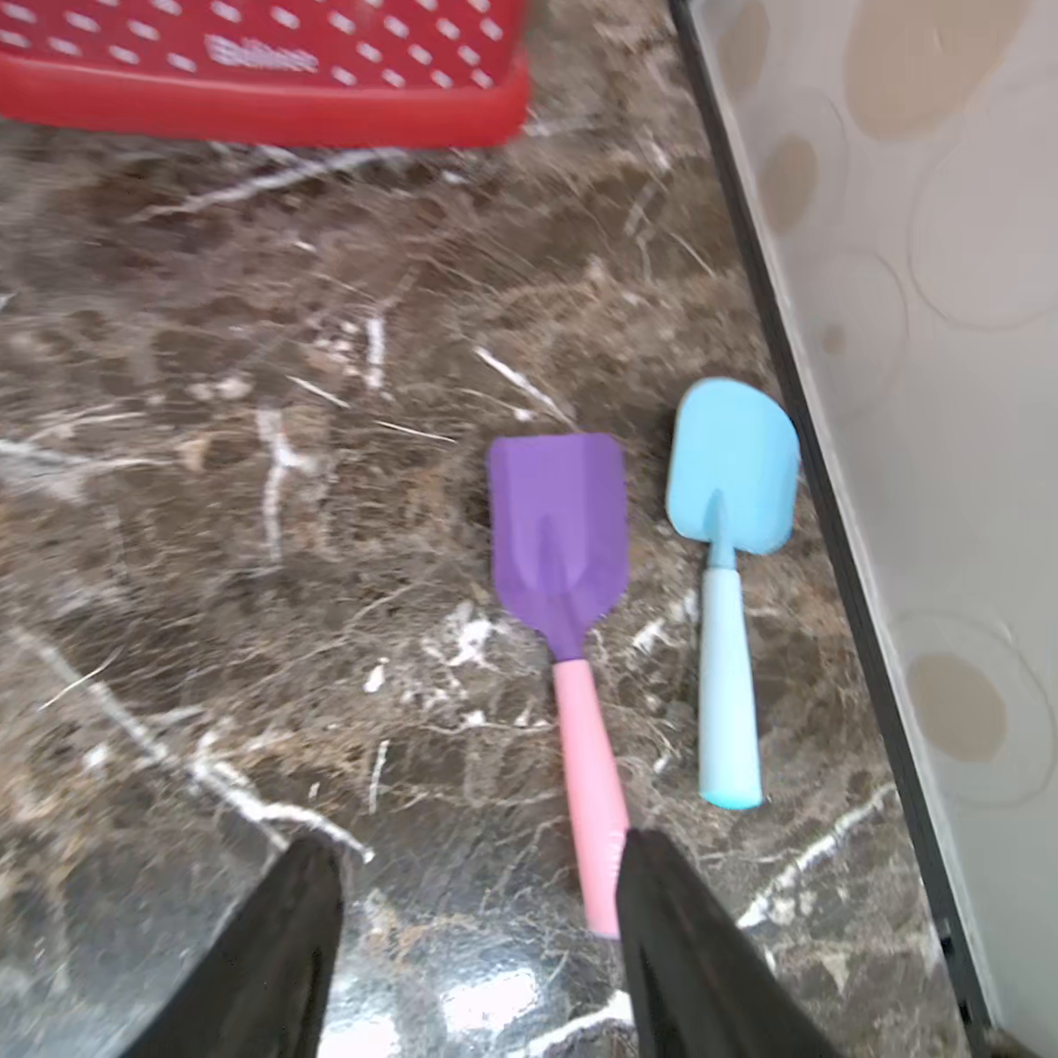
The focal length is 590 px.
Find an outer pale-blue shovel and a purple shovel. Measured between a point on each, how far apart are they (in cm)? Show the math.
Outer pale-blue shovel: at (732, 490), depth ~ 30.9 cm
Purple shovel: at (555, 479), depth ~ 28.1 cm
Gap across the image ~ 9.6 cm
Depth gap = 30.9 - 28.1 = 2.8 cm
Distance = sqrt(gap across the image**2 + depth gap**2) = sqrt(9.6**2 + 2.8**2) = 10.0 cm
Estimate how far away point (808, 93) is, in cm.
39.2
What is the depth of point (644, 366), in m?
0.336
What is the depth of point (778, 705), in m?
0.303
